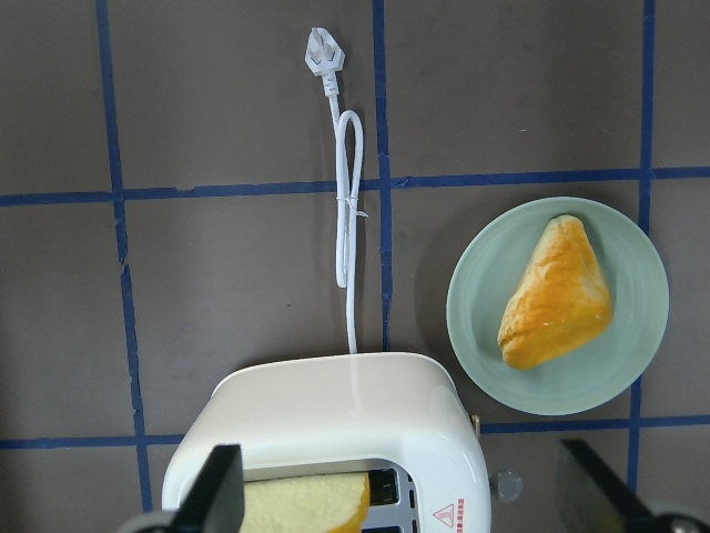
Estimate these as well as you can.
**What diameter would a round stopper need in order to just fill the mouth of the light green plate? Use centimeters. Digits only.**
18.8

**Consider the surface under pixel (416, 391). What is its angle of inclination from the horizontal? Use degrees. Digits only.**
89

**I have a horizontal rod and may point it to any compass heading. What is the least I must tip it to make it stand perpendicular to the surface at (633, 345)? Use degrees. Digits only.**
61

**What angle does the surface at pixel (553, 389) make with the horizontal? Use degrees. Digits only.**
22

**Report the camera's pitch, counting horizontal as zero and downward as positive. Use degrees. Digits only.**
82

